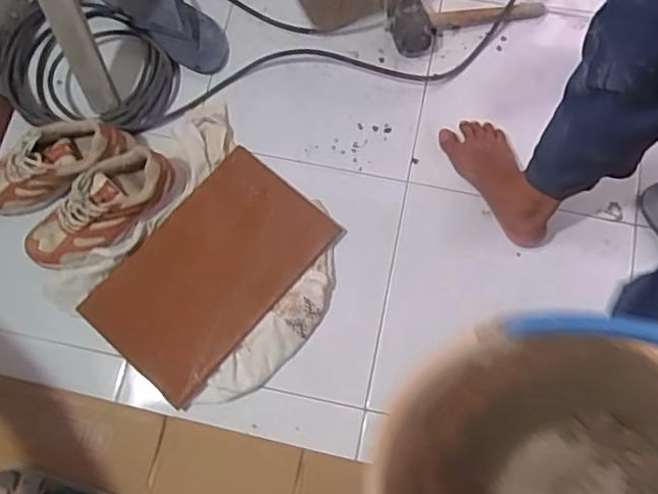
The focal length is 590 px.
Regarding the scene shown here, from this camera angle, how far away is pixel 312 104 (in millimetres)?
1088

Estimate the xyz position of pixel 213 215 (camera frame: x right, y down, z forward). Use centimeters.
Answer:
(-20.0, -5.4, 101.3)

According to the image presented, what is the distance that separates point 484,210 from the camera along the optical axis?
1050mm

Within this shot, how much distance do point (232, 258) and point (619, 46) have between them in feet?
2.102

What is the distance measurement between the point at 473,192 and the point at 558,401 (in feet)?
1.715

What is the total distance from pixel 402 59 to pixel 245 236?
0.453 meters

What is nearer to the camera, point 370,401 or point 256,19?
point 370,401

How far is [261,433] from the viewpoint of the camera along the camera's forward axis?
3.086ft

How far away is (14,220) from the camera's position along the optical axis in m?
1.027

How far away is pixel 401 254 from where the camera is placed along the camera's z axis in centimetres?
101.8

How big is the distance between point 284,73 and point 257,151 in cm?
16.7

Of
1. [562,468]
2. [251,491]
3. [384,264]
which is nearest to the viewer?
[562,468]

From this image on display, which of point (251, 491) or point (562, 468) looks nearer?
point (562, 468)

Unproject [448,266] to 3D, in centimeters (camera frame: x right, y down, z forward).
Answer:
(20.9, 3.5, 102.8)

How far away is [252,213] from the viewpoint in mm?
1014

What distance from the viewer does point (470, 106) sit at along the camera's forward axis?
109.5cm

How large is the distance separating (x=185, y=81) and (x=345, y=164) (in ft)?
1.122

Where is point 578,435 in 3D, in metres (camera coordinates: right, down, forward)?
(0.262, 0.197, 0.617)

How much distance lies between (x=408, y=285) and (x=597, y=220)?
1.161ft

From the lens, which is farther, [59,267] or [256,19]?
[256,19]

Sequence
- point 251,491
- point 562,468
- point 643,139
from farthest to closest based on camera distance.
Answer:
point 251,491
point 643,139
point 562,468

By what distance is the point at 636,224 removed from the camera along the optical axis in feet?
3.346

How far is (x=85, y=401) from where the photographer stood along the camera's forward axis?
947 millimetres
